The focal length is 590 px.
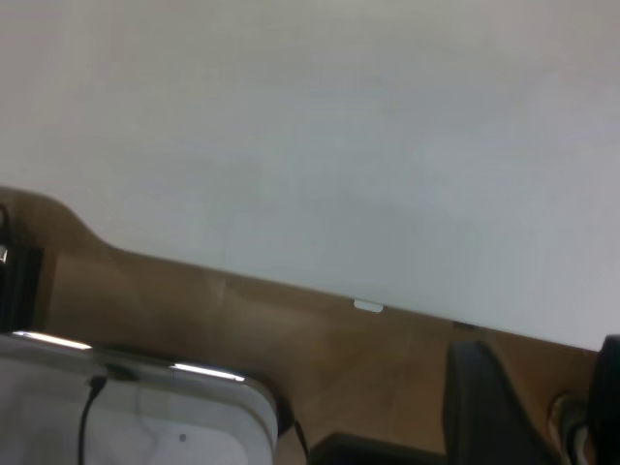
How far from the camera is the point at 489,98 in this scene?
1.378 ft

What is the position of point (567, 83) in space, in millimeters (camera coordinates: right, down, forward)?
(186, -109, 422)

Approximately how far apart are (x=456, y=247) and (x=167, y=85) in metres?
0.232

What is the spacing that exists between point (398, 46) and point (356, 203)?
0.390ft

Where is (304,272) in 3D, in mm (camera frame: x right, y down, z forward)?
(0, 24, 404)

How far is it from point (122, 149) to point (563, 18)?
327mm

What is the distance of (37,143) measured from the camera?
41.1 centimetres

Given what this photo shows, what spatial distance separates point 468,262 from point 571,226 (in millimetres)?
75

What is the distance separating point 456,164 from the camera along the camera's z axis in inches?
16.30

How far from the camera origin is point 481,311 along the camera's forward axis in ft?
1.322

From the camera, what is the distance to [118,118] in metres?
0.414

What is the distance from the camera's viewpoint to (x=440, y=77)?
1.382 feet

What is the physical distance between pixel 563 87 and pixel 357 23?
0.500 ft

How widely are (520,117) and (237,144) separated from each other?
0.656ft

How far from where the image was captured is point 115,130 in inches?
16.25

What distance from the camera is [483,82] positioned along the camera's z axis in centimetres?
42.1

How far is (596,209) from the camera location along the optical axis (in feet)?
1.349

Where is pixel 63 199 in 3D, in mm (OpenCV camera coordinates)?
(-165, -26, 407)
